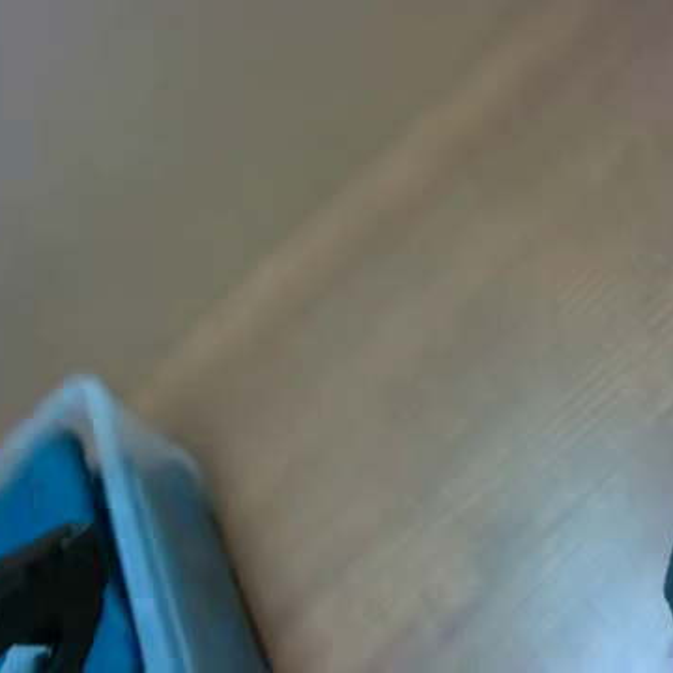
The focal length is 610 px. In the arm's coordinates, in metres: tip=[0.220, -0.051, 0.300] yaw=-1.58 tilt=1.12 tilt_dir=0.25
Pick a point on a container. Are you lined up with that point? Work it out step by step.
Container: pixel (159, 515)
Spot straight below the gripper: below the image
Error right in the image ≈ -0.303 m
Error up in the image ≈ 0.122 m
Image right, in the arm's axes = (cos(yaw), sin(yaw)) = (cos(-1.58), sin(-1.58)) = (-0.009, -1.000)
Image up, in the arm's axes = (-sin(yaw), cos(yaw)) = (1.000, -0.009)
Move = error right · image right + error up · image up = -0.303 · (-0.009, -1.000) + 0.122 · (1.000, -0.009) = (0.125, 0.302) m
Target = tip + move = (0.220, -0.051) + (0.125, 0.302) = (0.345, 0.251) m
Distance to move = √(0.125² + 0.302²) = 0.327 m
Lined up (within 0.02 m)? 0.327 ≥ 0.02, so no
